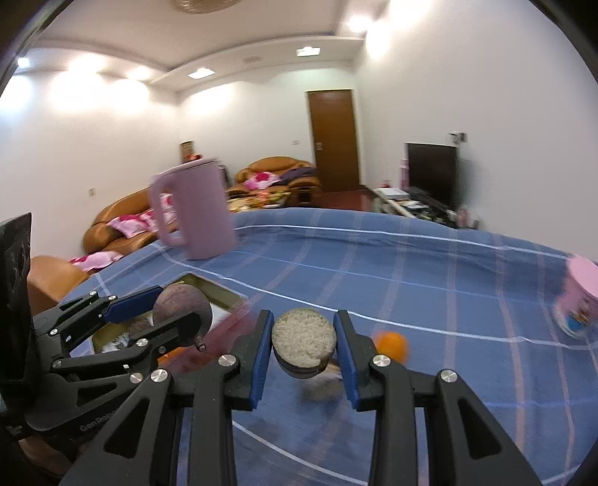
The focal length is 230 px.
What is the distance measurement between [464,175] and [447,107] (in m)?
0.56

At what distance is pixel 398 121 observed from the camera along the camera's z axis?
7.055ft

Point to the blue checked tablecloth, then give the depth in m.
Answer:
(411, 299), 0.286 m

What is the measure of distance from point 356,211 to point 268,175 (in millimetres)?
3331

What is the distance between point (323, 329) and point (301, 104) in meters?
4.56

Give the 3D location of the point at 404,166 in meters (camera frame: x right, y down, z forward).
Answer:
(1.037, -0.913, 2.032)

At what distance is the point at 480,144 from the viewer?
0.99 metres

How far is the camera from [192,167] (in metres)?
0.41

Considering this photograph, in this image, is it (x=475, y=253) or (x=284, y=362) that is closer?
(x=284, y=362)

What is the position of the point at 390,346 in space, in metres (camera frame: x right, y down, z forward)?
(0.083, 0.083, 0.192)

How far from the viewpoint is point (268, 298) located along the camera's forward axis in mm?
329

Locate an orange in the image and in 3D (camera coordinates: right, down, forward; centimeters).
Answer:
(392, 346), at (8.5, 8.3, 19.1)

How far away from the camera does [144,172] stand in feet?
9.20

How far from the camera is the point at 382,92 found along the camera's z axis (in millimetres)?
2366

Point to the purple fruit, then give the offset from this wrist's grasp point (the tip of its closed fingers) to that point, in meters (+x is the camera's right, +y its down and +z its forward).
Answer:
(179, 306), offset (-0.088, -0.002, 0.015)

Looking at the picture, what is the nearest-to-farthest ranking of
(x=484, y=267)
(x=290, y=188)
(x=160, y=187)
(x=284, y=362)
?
1. (x=284, y=362)
2. (x=484, y=267)
3. (x=160, y=187)
4. (x=290, y=188)

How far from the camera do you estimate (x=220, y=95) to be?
11.397 feet

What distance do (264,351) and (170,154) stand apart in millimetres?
4604

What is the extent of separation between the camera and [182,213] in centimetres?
43.7

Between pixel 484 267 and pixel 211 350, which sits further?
pixel 484 267
